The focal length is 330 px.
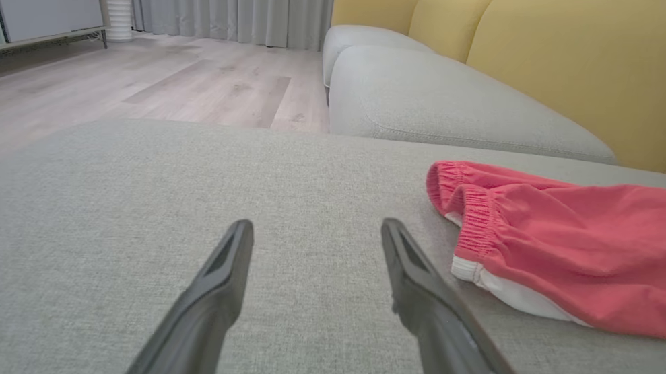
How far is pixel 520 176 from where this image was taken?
0.281 m

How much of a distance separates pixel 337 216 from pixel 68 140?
32.7cm

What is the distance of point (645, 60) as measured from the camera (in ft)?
2.388

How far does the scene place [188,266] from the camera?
20.4 cm

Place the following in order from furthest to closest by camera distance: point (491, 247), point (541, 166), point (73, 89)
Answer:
point (73, 89) → point (541, 166) → point (491, 247)

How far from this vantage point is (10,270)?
185 millimetres

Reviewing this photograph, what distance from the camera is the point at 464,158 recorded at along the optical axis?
41.7 cm

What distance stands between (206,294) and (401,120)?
0.635 metres

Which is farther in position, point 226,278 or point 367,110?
point 367,110

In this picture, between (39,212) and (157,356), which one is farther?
(39,212)

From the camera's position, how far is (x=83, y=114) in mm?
1373

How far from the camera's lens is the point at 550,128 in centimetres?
71.1

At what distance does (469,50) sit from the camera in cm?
165.6

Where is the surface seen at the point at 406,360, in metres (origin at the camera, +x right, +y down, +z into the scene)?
(0.039, 0.093, 0.173)

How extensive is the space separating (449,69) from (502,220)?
107.2cm

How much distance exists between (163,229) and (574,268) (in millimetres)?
274

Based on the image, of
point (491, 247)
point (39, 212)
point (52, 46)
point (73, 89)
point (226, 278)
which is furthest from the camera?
point (52, 46)

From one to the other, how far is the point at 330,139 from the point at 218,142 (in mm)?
139

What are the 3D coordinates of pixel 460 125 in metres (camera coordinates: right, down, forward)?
(0.252, -0.122, 0.671)

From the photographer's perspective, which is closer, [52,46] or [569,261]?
[569,261]

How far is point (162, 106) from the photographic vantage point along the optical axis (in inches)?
61.87

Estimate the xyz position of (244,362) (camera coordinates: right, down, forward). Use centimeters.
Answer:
(-4.5, 9.0, 16.0)

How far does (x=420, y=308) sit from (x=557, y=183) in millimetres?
245
